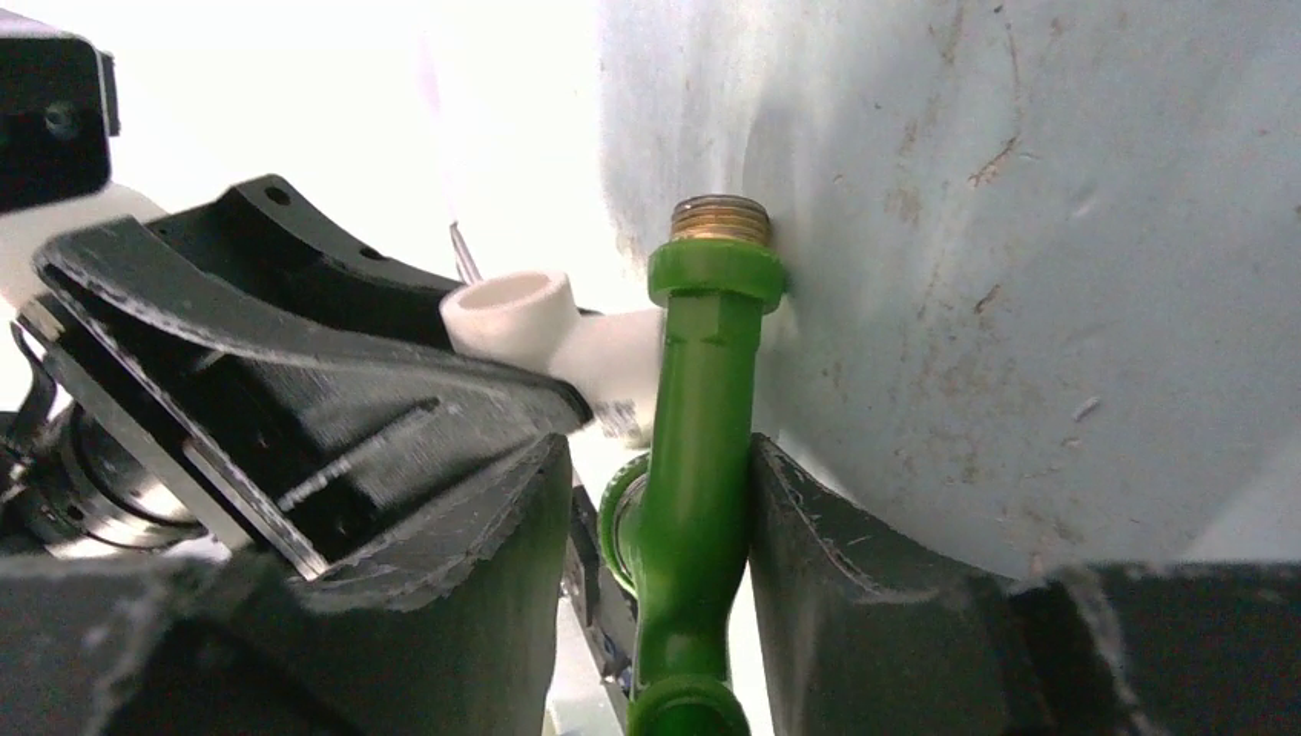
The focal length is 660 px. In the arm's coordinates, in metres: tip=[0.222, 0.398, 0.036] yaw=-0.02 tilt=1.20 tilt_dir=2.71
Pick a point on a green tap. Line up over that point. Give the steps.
Green tap: pixel (675, 505)
Going straight down, the gripper lands at: (761, 420)
Offset right in the picture ≈ 0.026 m (as if seen from straight overhead; perspective puts the point's pixel left of the landing spot)
Offset up in the picture ≈ 0.006 m (as if seen from straight overhead; perspective puts the point's pixel below the landing spot)
Picture right, in the arm's axes = (cos(yaw), sin(yaw)) = (cos(-0.02), sin(-0.02)) = (1.000, -0.020)
Picture up, in the arm's axes = (-sin(yaw), cos(yaw)) = (0.020, 1.000)
Move = offset right × picture right + offset up × picture up = 0.026 × (1.000, -0.020) + 0.006 × (0.020, 1.000) = (0.026, 0.005) m
New position = tip + move = (0.222, 0.398) + (0.026, 0.005) = (0.248, 0.403) m
Distance to move = √(0.026² + 0.005²) = 0.026 m
Lined up before the move (within 0.02 m)? 0.026 ≥ 0.02, so no
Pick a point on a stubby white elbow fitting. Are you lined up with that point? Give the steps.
Stubby white elbow fitting: pixel (517, 325)
Going straight down, the gripper lands at: (761, 420)
Offset right in the picture ≈ -0.031 m
Offset up in the picture ≈ 0.021 m
Picture right, in the arm's axes = (cos(yaw), sin(yaw)) = (cos(-0.02), sin(-0.02)) = (1.000, -0.020)
Picture up, in the arm's axes = (-sin(yaw), cos(yaw)) = (0.020, 1.000)
Move = offset right × picture right + offset up × picture up = -0.031 × (1.000, -0.020) + 0.021 × (0.020, 1.000) = (-0.031, 0.022) m
New position = tip + move = (0.222, 0.398) + (-0.031, 0.022) = (0.191, 0.420) m
Distance to move = √((-0.031)² + 0.022²) = 0.038 m
Lined up (within 0.02 m)? 0.038 ≥ 0.02, so no
